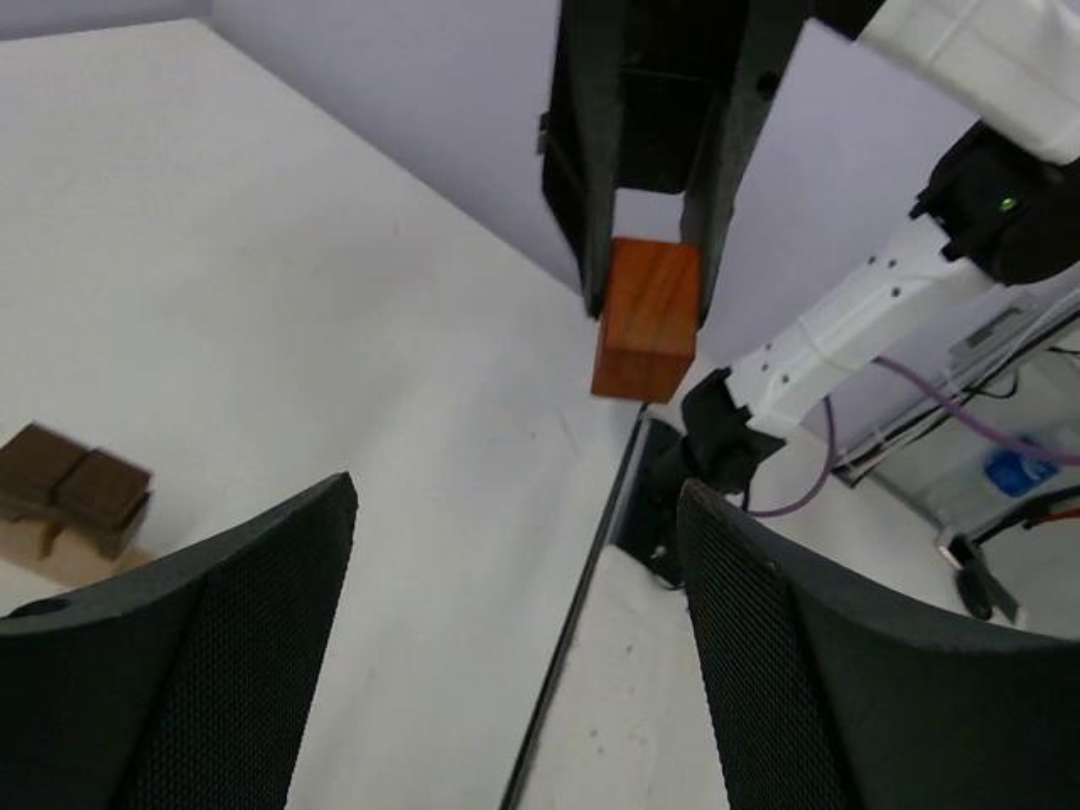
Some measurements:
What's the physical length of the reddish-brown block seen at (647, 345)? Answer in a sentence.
From one end to the other, the reddish-brown block seen at (647, 345) is roughly 5.2cm.
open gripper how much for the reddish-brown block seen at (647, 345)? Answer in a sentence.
The reddish-brown block seen at (647, 345) measures 3.0cm across.
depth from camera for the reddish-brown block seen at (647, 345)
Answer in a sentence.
The estimated depth of the reddish-brown block seen at (647, 345) from the camera is 20.5cm.
